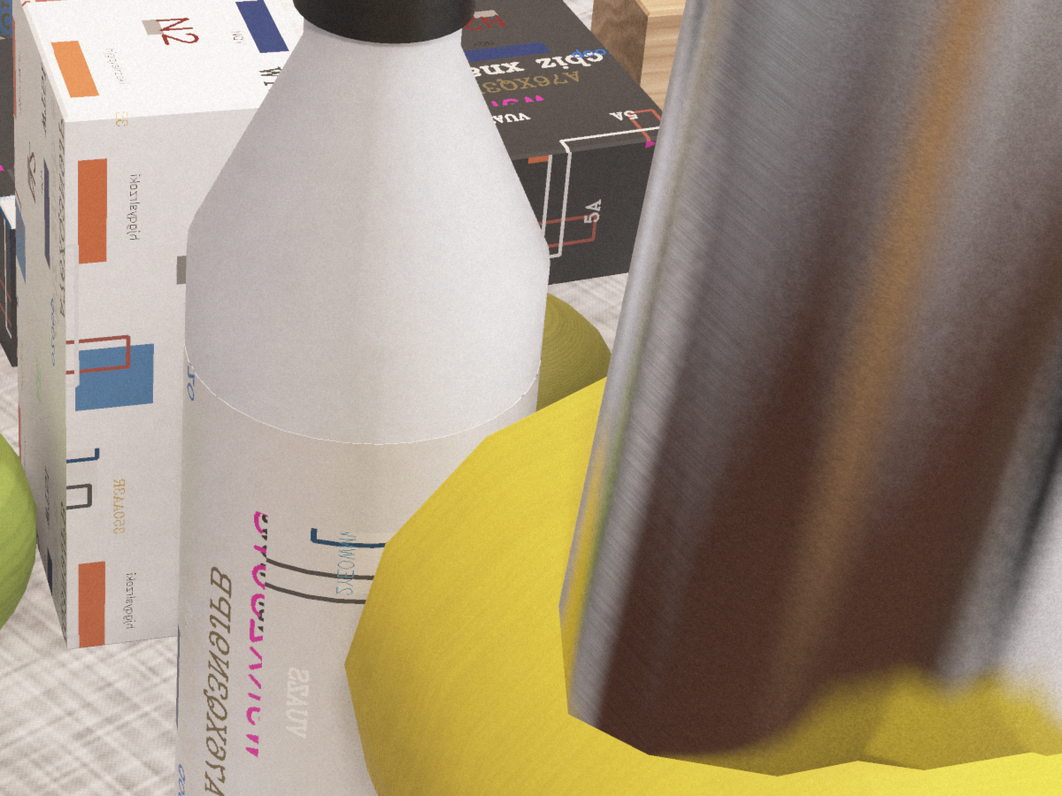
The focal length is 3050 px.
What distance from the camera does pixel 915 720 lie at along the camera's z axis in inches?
14.98

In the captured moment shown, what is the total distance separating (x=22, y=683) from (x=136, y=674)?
0.078 ft

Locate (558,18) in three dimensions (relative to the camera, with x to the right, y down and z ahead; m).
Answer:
(0.007, -0.102, 0.817)

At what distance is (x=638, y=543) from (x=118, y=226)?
223 millimetres

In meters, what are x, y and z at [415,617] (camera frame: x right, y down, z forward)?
(-0.017, 0.032, 0.447)

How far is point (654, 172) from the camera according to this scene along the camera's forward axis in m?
0.386

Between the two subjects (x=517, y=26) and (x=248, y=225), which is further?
(x=517, y=26)

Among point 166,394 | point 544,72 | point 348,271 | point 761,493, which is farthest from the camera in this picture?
point 544,72

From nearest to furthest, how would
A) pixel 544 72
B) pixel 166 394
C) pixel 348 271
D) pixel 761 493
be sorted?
pixel 761 493 → pixel 348 271 → pixel 166 394 → pixel 544 72

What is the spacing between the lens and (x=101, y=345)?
0.601 meters

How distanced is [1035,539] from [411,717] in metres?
0.114

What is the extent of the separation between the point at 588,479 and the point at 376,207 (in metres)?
0.098

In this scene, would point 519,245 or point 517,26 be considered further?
point 517,26

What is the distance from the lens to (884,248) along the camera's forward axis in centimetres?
34.9

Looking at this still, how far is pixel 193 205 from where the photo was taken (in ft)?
1.935

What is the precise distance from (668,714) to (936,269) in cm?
7.7

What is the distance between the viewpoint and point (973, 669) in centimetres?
37.7

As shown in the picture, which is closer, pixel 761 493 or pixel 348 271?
pixel 761 493

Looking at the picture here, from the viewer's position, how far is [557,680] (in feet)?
1.370

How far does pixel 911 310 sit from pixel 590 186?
0.419 m

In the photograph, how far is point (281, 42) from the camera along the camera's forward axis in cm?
60.3

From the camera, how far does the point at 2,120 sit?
0.747m

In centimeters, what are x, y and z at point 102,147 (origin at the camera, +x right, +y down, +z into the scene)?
(-8.1, -4.7, 57.7)
